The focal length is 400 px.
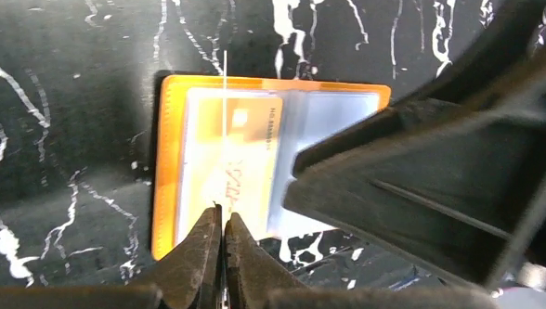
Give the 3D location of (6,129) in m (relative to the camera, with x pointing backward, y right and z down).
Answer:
(-0.163, -0.116, -0.011)

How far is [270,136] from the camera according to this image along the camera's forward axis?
9.15 inches

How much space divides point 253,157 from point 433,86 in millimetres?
98

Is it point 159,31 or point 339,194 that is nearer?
point 339,194

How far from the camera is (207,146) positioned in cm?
21.2

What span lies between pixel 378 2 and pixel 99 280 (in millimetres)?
234

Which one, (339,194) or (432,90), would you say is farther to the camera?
(432,90)

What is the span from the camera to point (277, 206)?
25.5 cm

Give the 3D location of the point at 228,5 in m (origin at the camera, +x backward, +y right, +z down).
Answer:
(-0.204, -0.023, -0.076)

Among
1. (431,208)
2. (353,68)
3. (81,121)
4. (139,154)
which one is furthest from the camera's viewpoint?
(353,68)

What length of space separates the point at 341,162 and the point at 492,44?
78 millimetres

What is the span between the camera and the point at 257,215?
0.247m

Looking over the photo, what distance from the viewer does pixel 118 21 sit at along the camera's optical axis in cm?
17.7

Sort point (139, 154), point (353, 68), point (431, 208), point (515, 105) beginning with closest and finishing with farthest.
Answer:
point (515, 105), point (431, 208), point (139, 154), point (353, 68)

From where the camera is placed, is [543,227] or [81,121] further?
[81,121]

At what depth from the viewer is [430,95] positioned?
0.594 ft

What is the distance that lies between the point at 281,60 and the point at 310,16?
3.0 centimetres

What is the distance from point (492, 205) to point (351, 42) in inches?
5.61

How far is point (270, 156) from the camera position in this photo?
9.33 inches

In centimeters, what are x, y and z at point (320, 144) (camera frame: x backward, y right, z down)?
(-19.3, 2.2, -0.5)

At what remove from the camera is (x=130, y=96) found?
190mm

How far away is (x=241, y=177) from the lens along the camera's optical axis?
0.230 m

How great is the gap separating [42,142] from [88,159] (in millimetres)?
23
